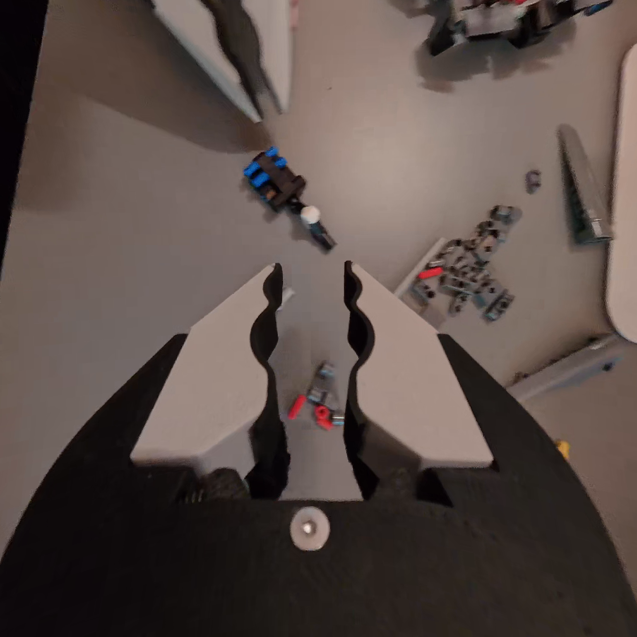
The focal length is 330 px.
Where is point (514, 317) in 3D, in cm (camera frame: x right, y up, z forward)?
(13.4, 0.2, 23.0)

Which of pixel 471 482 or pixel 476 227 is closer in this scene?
pixel 471 482

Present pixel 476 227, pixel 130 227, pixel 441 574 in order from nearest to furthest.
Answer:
pixel 441 574 → pixel 130 227 → pixel 476 227

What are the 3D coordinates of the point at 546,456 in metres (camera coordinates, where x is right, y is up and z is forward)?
(0.043, -0.026, 0.066)

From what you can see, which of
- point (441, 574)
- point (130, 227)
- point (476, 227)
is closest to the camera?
point (441, 574)

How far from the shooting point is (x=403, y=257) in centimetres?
21.9

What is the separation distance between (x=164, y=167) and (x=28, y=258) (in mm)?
93

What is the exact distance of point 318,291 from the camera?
0.694ft

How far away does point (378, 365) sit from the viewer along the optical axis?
84mm

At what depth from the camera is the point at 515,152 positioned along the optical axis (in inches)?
8.98

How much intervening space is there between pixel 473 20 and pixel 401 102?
0.056m

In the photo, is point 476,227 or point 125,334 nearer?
point 125,334

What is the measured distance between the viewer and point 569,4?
0.202 meters

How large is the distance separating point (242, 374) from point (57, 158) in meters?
0.202

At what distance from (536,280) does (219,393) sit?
23.7 centimetres

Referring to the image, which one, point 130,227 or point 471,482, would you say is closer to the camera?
point 471,482

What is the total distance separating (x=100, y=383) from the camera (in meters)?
0.194

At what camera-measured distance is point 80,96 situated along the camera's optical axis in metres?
0.188

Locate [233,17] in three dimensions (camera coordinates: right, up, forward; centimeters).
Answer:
(-5.2, 18.4, 19.2)

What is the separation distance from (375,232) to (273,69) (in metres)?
0.107

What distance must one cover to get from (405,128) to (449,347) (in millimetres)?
187

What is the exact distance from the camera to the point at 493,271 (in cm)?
22.4

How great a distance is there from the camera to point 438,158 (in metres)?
0.221
